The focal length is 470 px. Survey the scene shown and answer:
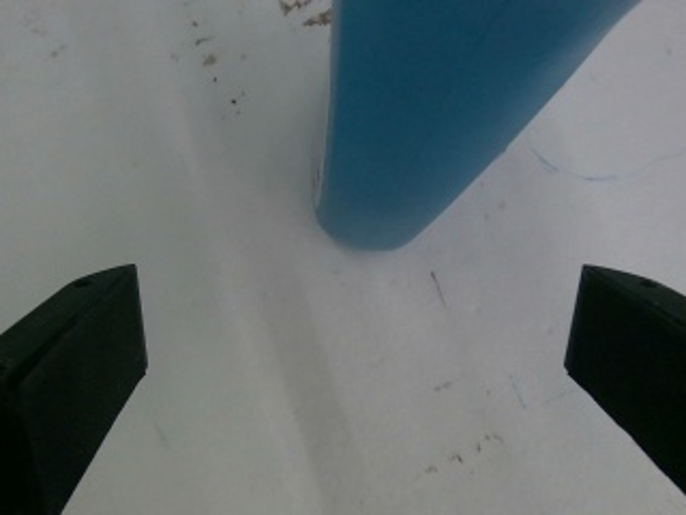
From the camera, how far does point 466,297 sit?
196mm

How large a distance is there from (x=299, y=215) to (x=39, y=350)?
0.454ft

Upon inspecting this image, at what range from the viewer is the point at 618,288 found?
0.282 ft

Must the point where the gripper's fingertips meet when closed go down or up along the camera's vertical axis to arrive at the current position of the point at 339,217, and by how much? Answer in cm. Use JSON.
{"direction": "up", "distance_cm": 2.0}

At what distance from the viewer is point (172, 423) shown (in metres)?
0.179

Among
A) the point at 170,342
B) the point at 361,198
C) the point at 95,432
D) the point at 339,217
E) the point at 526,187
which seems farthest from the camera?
the point at 526,187

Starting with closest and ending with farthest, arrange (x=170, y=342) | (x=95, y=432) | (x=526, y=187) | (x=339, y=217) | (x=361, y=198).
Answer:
(x=95, y=432)
(x=361, y=198)
(x=339, y=217)
(x=170, y=342)
(x=526, y=187)

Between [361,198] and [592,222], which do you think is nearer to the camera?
[361,198]

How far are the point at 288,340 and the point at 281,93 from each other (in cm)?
10.7

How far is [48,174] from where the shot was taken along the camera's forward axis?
0.621 ft

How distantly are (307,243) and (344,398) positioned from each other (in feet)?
0.210

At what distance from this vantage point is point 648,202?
0.686ft

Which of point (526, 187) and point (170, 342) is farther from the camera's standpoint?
point (526, 187)

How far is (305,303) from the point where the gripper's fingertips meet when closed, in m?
0.080

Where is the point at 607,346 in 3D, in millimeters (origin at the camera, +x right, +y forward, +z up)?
(49, 89, -16)

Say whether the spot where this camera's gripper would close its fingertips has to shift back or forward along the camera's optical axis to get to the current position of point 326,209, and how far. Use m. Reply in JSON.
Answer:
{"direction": "forward", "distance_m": 0.051}

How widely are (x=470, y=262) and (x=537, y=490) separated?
0.304ft

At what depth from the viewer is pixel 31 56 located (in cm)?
19.6

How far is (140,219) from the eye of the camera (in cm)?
19.0

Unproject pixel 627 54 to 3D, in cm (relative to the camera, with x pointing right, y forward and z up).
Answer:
(12.9, 21.9, 9.2)

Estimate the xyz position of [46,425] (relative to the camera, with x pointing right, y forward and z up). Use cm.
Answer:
(-4.1, 6.2, -2.3)

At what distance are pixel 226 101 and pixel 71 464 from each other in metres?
0.166

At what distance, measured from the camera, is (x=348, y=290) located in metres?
0.193

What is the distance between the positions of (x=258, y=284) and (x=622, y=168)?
166mm

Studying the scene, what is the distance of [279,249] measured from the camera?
0.193m

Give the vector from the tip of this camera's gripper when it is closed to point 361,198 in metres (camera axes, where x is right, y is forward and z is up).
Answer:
(0.004, 0.019, 0.023)

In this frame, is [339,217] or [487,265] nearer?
[339,217]
